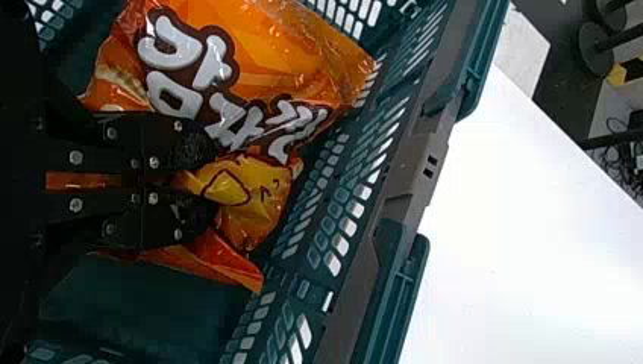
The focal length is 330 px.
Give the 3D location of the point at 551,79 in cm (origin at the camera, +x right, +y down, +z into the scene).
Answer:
(114.0, -50.2, 161.7)

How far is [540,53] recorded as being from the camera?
5.264 ft

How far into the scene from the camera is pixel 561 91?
1643 mm

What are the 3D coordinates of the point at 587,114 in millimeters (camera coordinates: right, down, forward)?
(1392, -346, 1704)

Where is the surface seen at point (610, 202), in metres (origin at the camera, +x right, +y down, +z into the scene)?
(0.380, 0.029, 0.429)

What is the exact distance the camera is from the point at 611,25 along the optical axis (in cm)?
178.7

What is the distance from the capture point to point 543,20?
1.643 meters

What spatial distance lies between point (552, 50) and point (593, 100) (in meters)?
0.380

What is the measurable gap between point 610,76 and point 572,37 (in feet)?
1.118

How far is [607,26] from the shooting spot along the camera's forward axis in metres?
1.776

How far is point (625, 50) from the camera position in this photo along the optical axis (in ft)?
6.035

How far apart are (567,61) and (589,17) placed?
369mm

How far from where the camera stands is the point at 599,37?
5.753ft

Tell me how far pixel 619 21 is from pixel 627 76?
12.06 inches

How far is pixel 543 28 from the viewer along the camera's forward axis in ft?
5.371

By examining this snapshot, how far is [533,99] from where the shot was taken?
1551 mm
